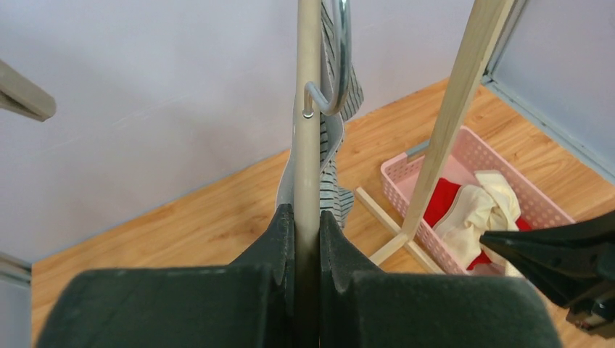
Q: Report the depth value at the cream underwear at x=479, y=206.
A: Its depth is about 50.6 centimeters.
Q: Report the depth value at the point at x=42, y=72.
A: Its depth is about 39.8 centimeters.
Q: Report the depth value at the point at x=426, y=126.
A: Its depth is about 73.9 centimeters.
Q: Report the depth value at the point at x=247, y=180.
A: Its depth is about 69.4 centimeters.
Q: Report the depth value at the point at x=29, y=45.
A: Its depth is about 37.3 centimeters.
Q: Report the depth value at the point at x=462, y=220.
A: Its depth is about 52.4 centimeters.
